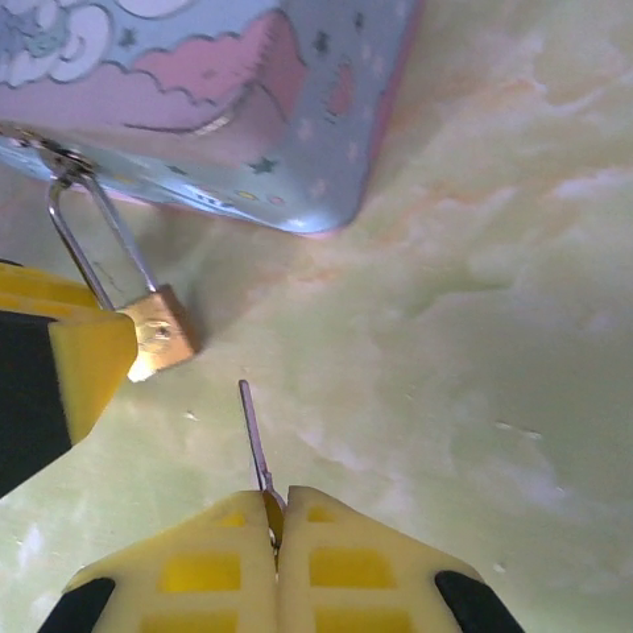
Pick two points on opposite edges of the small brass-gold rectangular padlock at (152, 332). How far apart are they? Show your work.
Real size ≈ 2.5 cm
Endpoints: (138, 301), (168, 367)
Size in pixels = √((168 - 138)² + (367 - 301)²) = 72 px
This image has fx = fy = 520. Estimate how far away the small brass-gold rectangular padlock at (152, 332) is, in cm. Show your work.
Distance = focal length × real size / size in pixels = 520 × 2.5 / 72 = 18.1 cm
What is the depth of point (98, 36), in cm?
12.1
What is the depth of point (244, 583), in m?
0.063
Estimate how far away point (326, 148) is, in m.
0.132
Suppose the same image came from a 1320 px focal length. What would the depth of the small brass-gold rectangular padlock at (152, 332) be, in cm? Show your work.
Distance = focal length × real size / size in pixels = 1320 × 2.5 / 72 = 45.8 cm
